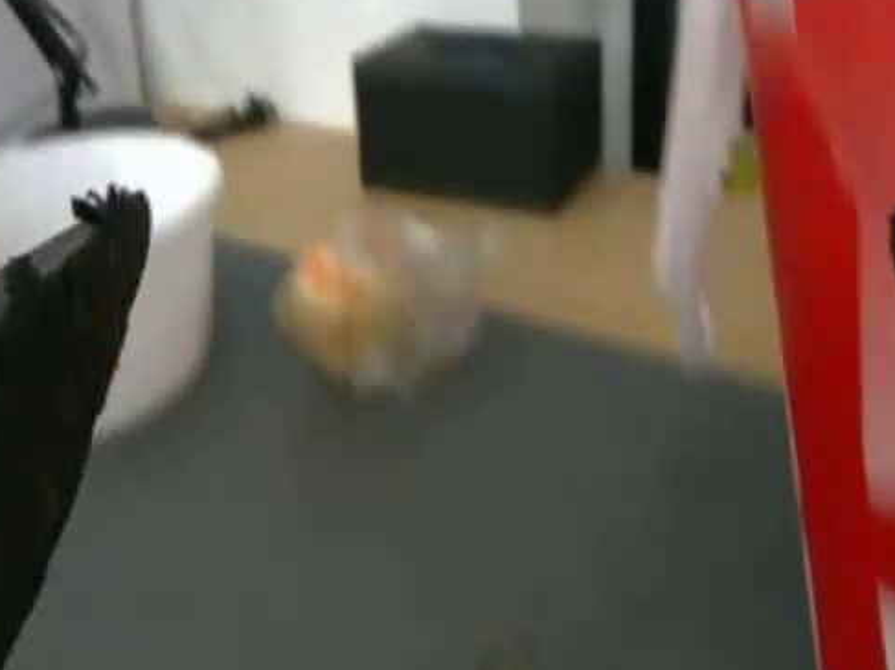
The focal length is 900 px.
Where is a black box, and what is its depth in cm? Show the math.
Location: (484, 116)
Endpoints: (357, 107), (599, 126)
Size in pixels = sqrt((599 - 357)^2 + (126 - 107)^2) = 243 px
Actual size ≈ 22.3 cm
Distance from the camera = focal length * actual size / size in pixels = 900 * 22.3 / 243 = 82.6 cm
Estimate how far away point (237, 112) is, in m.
1.03
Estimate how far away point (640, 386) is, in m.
0.58
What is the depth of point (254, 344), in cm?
64.9
